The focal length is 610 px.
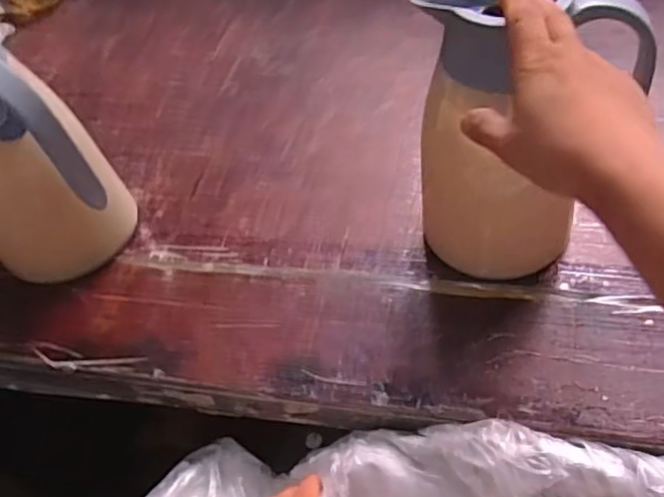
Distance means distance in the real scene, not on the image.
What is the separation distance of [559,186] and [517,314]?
0.774ft

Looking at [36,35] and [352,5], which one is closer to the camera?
[352,5]

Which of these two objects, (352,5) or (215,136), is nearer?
(215,136)

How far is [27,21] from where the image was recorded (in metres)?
0.981

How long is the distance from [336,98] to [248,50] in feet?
0.553

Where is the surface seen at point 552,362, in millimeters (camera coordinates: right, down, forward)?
(188, 98, 488)

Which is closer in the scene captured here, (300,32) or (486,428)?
(486,428)

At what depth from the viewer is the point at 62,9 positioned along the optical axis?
996mm

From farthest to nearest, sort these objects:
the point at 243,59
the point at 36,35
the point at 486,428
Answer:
the point at 36,35 → the point at 243,59 → the point at 486,428

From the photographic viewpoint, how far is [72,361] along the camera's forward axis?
1.888ft

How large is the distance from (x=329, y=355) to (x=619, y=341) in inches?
9.92

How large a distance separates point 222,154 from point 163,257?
148 millimetres

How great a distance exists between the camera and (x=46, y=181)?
584 millimetres

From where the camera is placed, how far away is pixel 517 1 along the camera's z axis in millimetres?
369

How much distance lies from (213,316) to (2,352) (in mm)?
205

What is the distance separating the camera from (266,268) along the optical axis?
60.8cm

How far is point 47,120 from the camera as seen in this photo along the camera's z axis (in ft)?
1.711

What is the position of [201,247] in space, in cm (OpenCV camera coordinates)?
(-12.9, 0.4, 64.5)

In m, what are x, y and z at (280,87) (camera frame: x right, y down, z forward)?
(-0.057, -0.190, 0.788)

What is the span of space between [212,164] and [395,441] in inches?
15.23

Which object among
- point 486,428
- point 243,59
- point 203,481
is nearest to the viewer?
point 486,428

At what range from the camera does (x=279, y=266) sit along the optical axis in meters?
0.607

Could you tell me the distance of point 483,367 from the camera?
49.7cm
